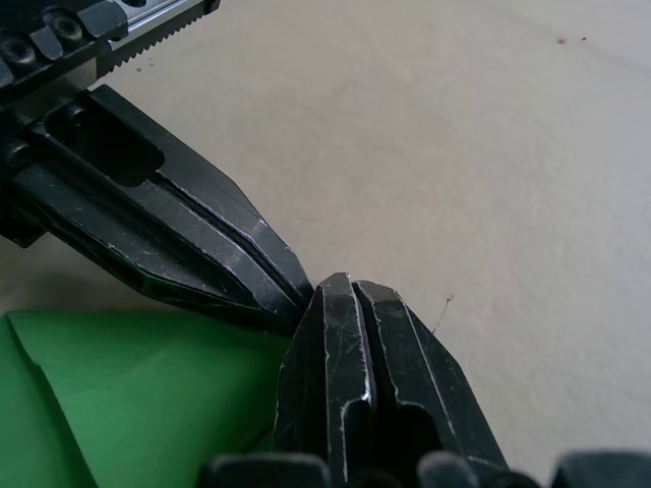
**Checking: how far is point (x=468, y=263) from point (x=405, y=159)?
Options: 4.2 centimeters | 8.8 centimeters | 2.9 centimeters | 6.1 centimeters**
4.2 centimeters

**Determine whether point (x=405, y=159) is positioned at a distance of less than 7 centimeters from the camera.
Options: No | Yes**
No

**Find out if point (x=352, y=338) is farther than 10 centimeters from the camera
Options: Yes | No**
No

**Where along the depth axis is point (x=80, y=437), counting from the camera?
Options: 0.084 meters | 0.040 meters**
0.084 meters

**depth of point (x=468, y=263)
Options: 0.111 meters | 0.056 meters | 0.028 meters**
0.111 meters

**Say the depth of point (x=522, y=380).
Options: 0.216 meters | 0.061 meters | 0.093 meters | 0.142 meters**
0.093 meters

